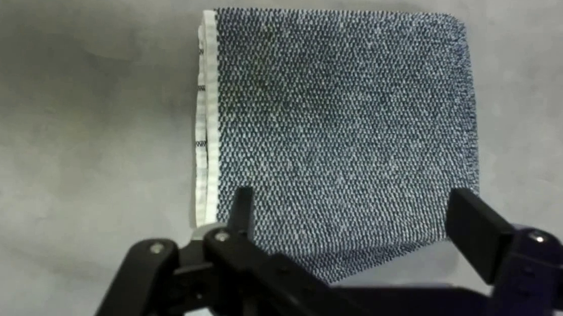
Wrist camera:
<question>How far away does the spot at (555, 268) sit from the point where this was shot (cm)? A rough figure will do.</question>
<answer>10 centimeters.</answer>
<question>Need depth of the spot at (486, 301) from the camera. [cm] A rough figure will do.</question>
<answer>8 centimeters.</answer>
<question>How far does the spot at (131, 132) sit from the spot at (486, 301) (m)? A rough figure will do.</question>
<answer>0.23 meters.</answer>
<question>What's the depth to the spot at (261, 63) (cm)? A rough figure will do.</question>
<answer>25 centimeters.</answer>
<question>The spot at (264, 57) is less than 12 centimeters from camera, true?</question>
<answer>No.</answer>
